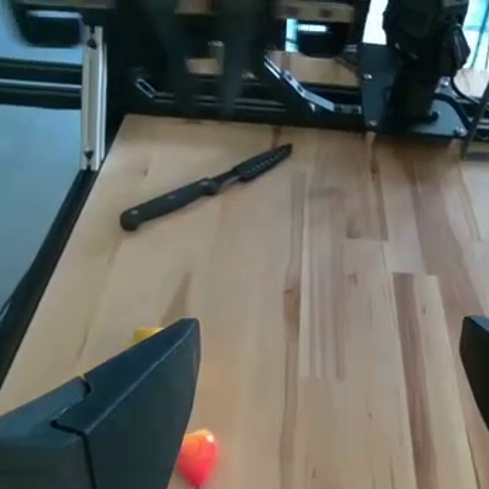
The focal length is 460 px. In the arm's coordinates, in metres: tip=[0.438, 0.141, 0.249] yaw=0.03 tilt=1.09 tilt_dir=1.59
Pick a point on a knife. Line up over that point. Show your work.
Knife: at (205, 187)
Where the gripper would land: below the picture
Offset right in the picture ≈ -0.104 m
Offset up in the picture ≈ 0.321 m
Picture right, in the arm's axes = (cos(yaw), sin(yaw)) = (cos(0.03), sin(0.03)) = (1.000, 0.030)
Picture up, in the arm's axes = (-sin(yaw), cos(yaw)) = (-0.030, 1.000)
Move = offset right × picture right + offset up × picture up = -0.104 × (1.000, 0.030) + 0.321 × (-0.030, 1.000) = (-0.114, 0.318) m
Goal = tip + move = (0.438, 0.141) + (-0.114, 0.318) = (0.324, 0.459) m
Length of the move = √((-0.114)² + 0.318²) = 0.338 m
Lined up before moving (within 0.02 m)? 0.338 ≥ 0.02, so no
